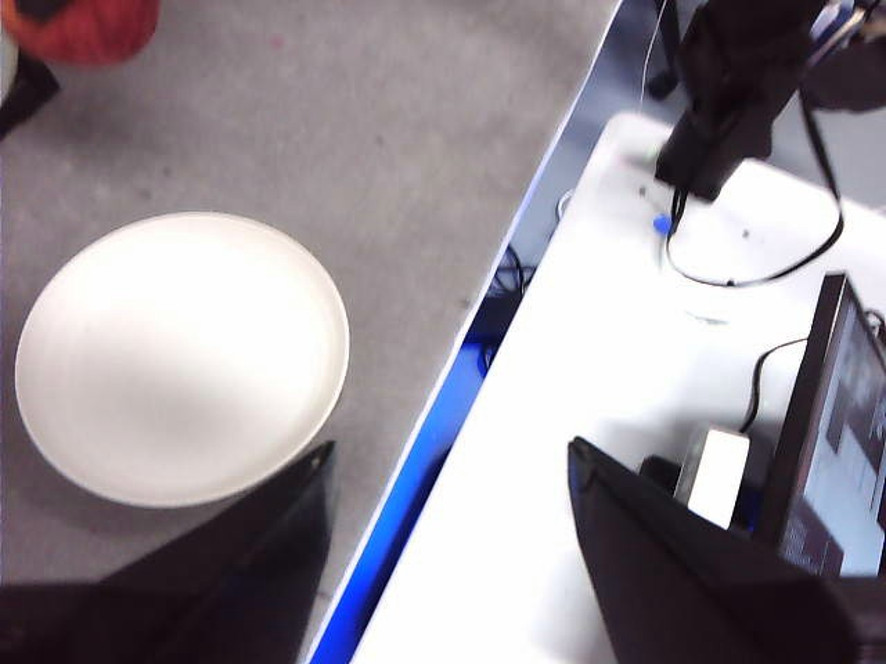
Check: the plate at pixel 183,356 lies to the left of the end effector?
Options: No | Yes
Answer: Yes
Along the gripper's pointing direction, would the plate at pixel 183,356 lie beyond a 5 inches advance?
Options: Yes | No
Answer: Yes
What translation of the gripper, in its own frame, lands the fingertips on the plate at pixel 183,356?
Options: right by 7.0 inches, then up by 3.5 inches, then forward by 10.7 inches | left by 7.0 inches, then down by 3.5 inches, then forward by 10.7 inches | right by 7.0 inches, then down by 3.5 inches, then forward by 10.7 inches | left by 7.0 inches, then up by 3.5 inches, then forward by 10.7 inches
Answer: left by 7.0 inches, then down by 3.5 inches, then forward by 10.7 inches
